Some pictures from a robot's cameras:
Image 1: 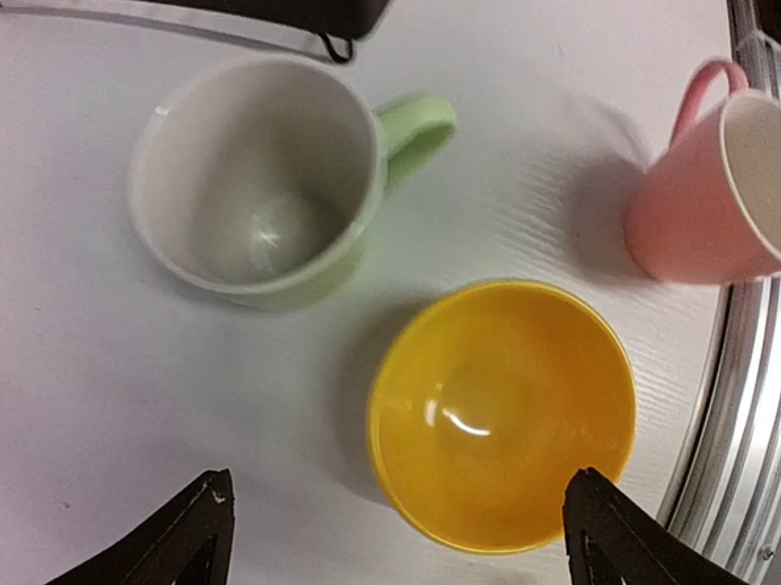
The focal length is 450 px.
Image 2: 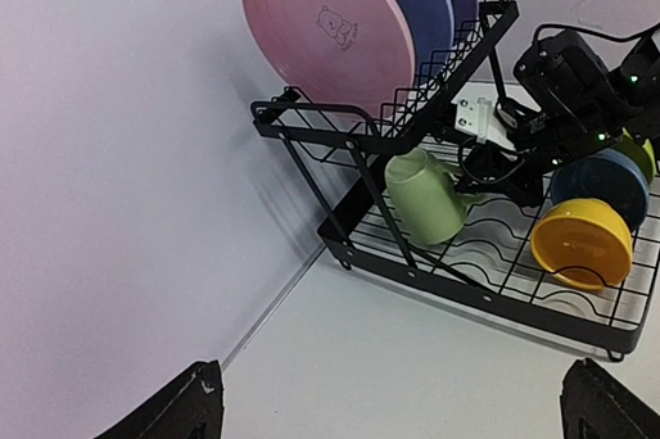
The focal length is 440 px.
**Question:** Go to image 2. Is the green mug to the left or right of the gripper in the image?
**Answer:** right

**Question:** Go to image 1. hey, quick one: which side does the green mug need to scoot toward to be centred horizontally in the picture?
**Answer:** right

